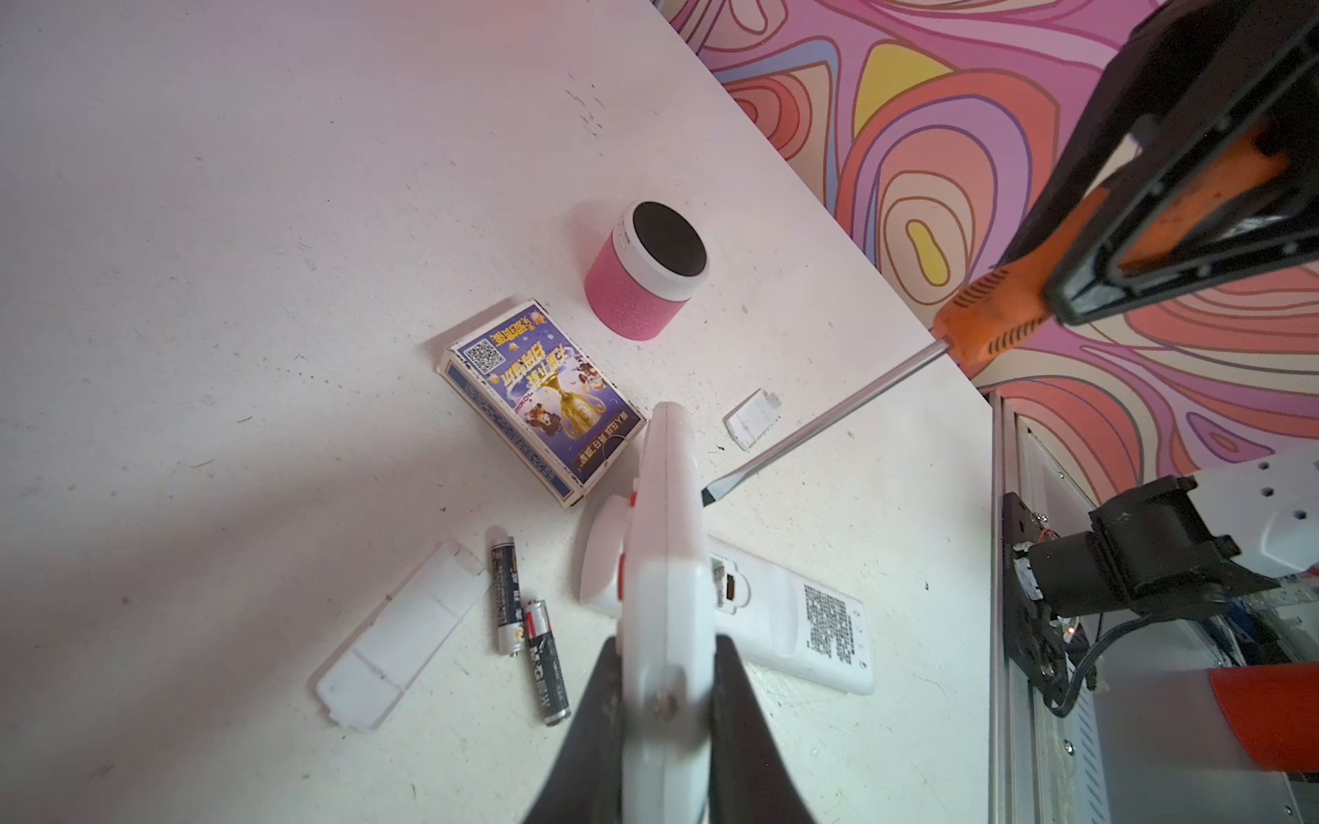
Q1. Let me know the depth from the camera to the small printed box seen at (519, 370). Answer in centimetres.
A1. 22.3 centimeters

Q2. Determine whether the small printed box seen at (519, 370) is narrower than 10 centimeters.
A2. yes

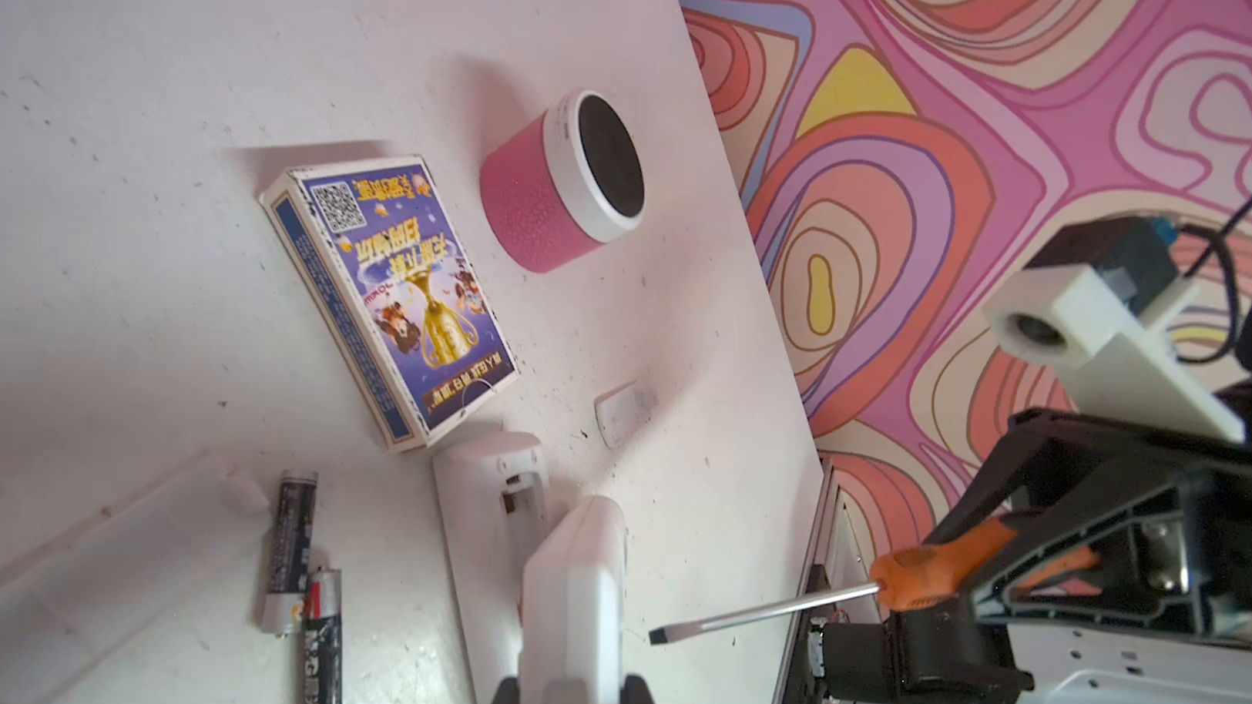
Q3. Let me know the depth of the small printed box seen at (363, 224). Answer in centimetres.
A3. 17.1 centimeters

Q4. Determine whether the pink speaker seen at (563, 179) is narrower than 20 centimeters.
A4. yes

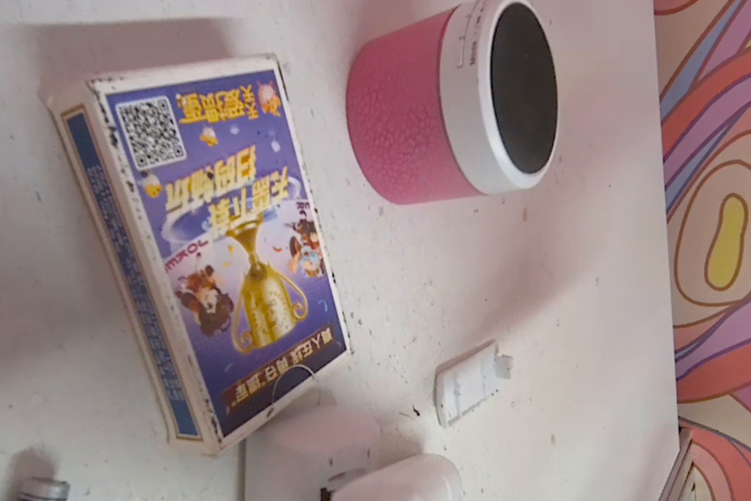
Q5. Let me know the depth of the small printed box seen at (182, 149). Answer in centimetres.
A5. 14.3 centimeters

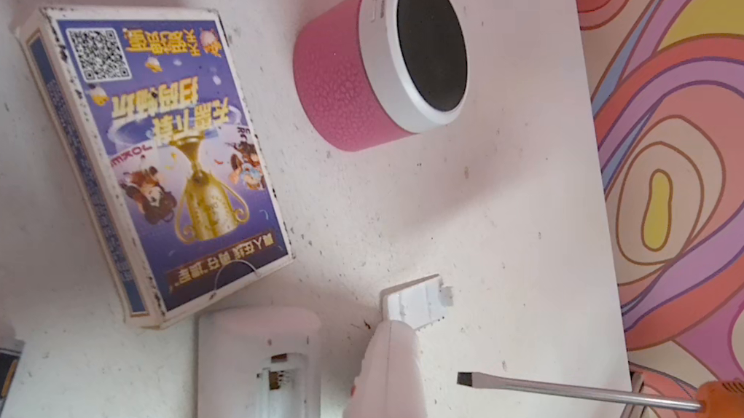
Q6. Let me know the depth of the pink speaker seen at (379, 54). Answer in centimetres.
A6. 19.2 centimeters

